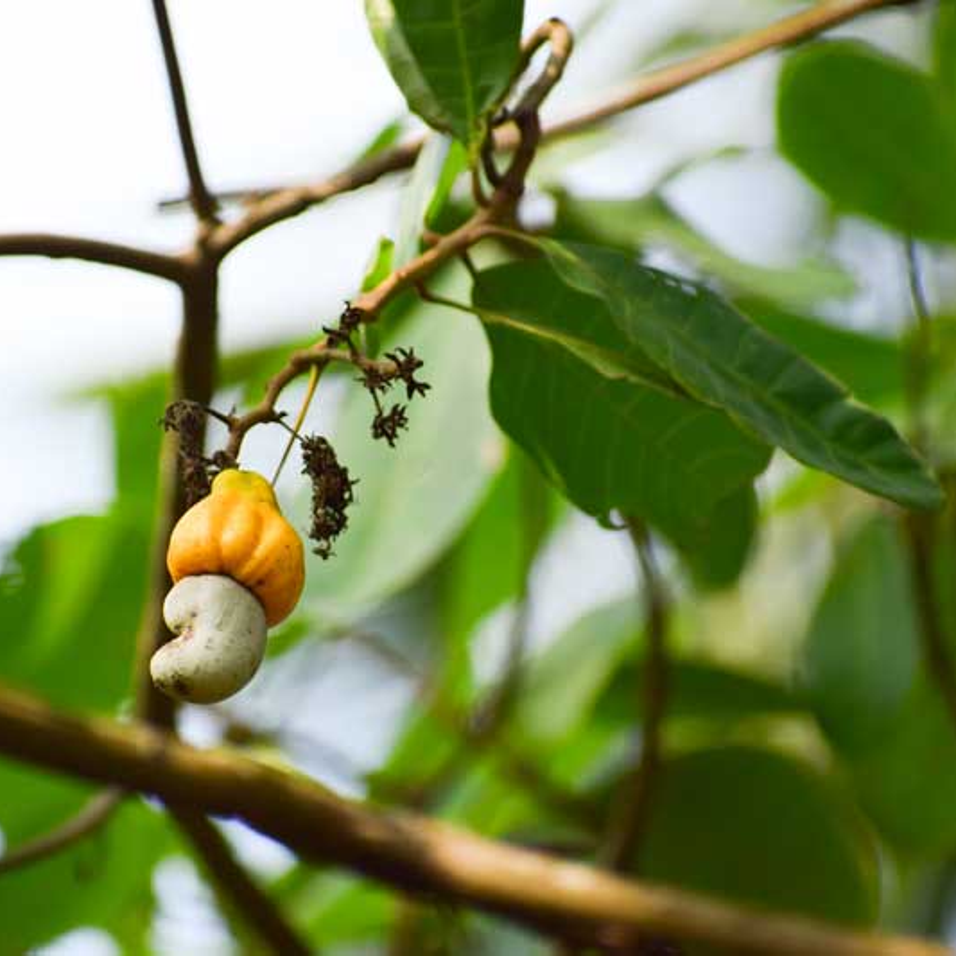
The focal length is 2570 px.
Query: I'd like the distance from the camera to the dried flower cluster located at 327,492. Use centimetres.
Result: 61.6
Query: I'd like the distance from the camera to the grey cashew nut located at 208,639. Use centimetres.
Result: 57.2
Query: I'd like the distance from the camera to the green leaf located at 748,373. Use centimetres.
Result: 64.8
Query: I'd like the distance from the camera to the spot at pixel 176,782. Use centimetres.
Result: 74.5
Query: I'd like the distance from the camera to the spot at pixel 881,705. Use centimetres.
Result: 103.0
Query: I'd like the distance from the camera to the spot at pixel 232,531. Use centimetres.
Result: 58.8
